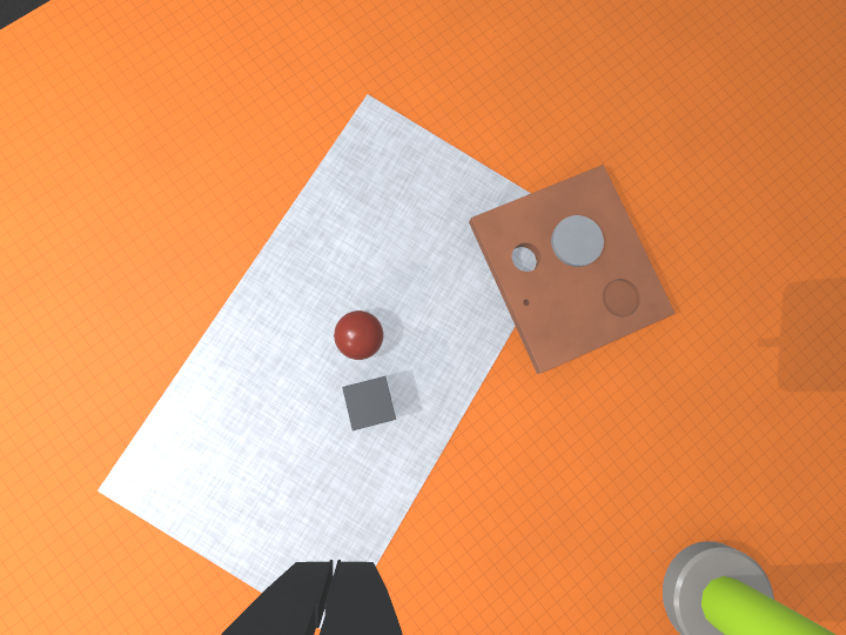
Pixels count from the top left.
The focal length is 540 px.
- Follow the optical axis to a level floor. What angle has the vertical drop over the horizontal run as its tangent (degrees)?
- roughly 81°
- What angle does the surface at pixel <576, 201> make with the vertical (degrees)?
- roughly 90°
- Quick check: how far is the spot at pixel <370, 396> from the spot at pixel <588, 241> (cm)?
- roughly 24cm
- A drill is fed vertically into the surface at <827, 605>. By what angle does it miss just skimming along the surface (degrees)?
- roughly 90°
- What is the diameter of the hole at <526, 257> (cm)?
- roughly 3cm
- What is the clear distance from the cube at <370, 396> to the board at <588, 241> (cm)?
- roughly 13cm
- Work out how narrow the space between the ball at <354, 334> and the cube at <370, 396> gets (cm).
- roughly 2cm
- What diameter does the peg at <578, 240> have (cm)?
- roughly 5cm
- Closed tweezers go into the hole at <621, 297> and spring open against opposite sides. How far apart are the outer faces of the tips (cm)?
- roughly 4cm
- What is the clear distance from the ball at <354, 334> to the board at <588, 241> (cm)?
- roughly 11cm
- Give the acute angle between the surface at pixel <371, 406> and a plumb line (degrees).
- roughly 90°
